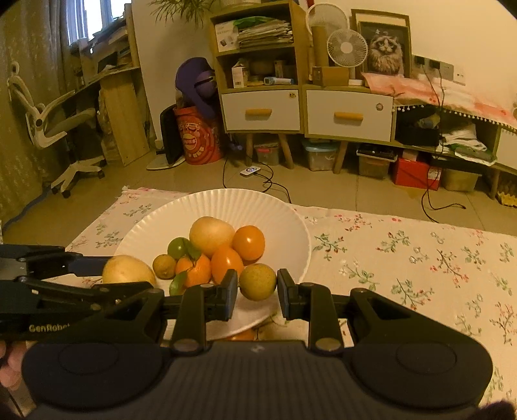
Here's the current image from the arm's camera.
- If the small brownish fruit at <164, 265> slid into the small brownish-green fruit at <258, 281>, which way would the small brownish-green fruit at <258, 281> get knocked from the camera's view, right or left?
- right
- If the arm must grab whichever item is horizontally nearer the right edge of the image, which does it take, the green fruit at <178, 247> or the small brownish-green fruit at <258, 281>?
- the small brownish-green fruit
- Moving the small brownish fruit at <164, 265> which way, left or right, would make it more off-centre in the picture?
- left
